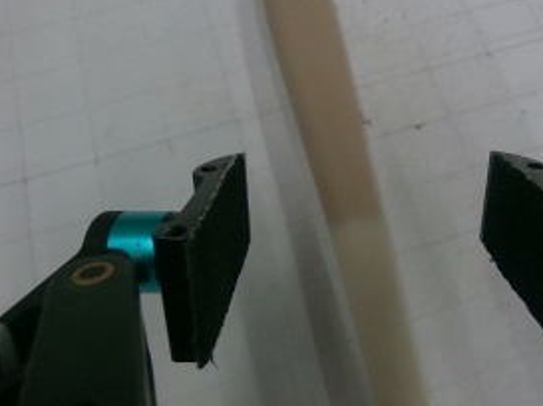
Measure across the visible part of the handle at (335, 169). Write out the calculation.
Physical size ≈ 1.8 cm
Edges: (313, 175), (371, 160)
Size in the image = √((371 - 313)² + (175 - 160)²) = 60 px
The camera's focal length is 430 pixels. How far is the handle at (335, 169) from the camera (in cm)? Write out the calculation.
Depth = focal length · physical size / size in the image = 430 · 1.8 / 60 = 12.9 cm
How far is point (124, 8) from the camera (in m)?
0.163
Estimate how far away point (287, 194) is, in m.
0.141
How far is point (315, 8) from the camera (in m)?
0.147
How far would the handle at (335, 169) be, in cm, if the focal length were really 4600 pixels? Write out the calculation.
Depth = focal length · physical size / size in the image = 4600 · 1.8 / 60 = 138.0 cm
